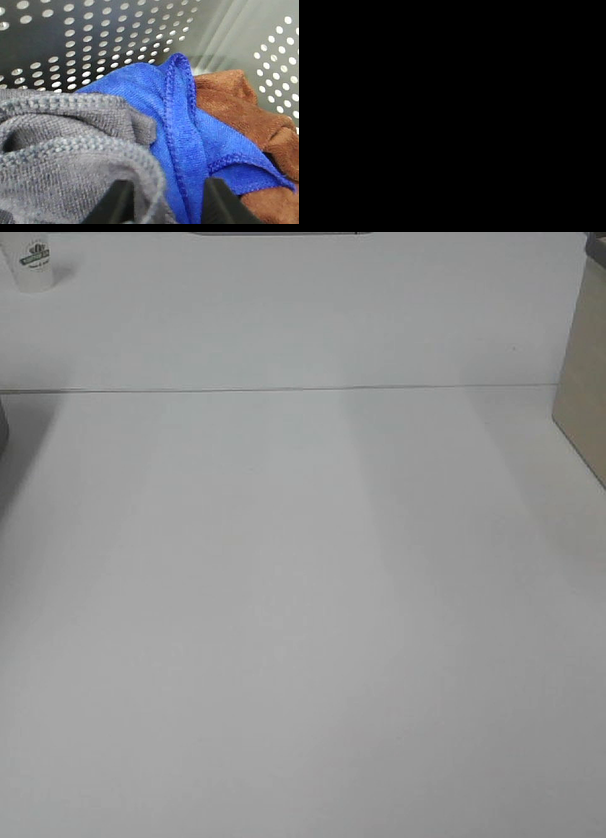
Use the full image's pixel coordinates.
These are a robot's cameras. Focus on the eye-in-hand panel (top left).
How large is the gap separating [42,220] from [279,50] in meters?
0.18

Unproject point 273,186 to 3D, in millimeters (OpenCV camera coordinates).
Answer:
(67, 40, 190)

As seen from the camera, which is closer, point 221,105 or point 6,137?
point 6,137

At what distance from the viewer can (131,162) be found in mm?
123

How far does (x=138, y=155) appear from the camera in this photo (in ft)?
0.40

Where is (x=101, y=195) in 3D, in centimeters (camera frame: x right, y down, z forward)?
(-1.8, 3.2, 13.6)

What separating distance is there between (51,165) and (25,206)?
20 millimetres

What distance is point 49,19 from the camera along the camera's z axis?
17.1 centimetres

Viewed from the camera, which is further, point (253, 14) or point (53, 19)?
point (253, 14)

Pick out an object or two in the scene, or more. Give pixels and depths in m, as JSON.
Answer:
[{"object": "towel", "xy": [45, 163], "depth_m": 0.134}, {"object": "brown cloth", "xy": [254, 128], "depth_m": 0.205}, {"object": "blue cloth", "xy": [182, 120], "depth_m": 0.199}]

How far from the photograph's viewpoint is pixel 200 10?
0.23 meters

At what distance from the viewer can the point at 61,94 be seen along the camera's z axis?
0.477ft

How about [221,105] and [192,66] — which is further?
[192,66]

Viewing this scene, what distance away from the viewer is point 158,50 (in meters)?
0.25

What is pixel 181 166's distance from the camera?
19.7cm

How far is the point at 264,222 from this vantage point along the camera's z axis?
18.3cm

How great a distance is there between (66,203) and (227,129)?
0.10 metres

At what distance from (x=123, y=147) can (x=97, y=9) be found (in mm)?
86
